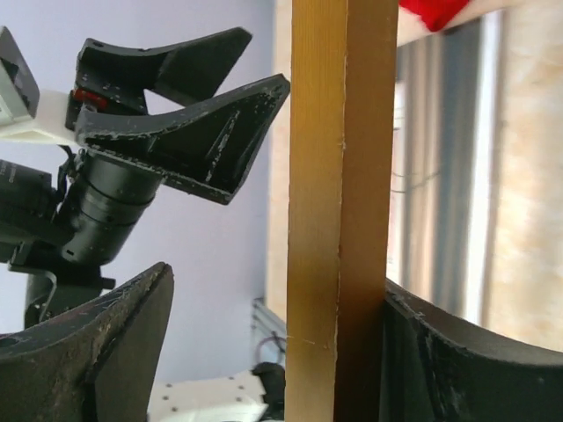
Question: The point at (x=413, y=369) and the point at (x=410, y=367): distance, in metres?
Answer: 0.002 metres.

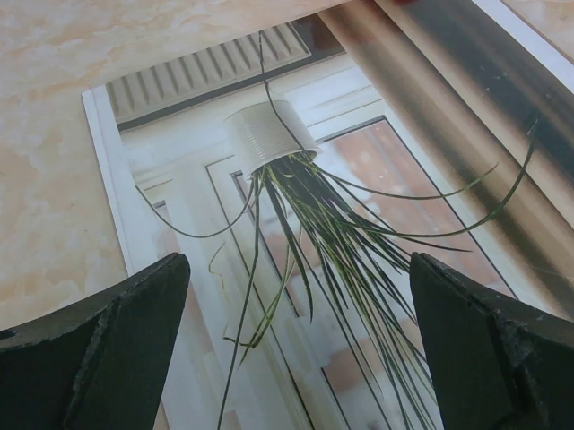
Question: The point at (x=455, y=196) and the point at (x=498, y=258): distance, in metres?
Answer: 0.039 metres.

